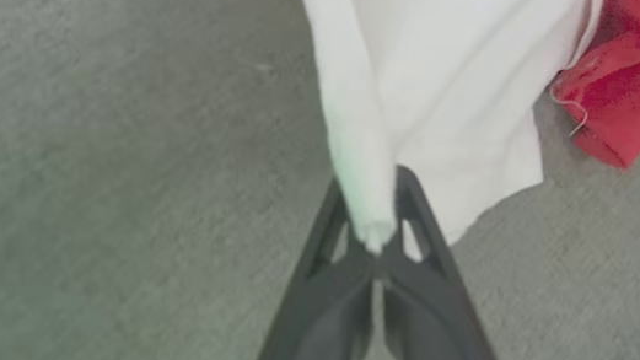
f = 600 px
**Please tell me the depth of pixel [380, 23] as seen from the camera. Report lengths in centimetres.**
12.2

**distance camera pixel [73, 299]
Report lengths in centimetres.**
16.3

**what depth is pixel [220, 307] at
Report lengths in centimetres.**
17.3

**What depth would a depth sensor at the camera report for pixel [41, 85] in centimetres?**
16.4

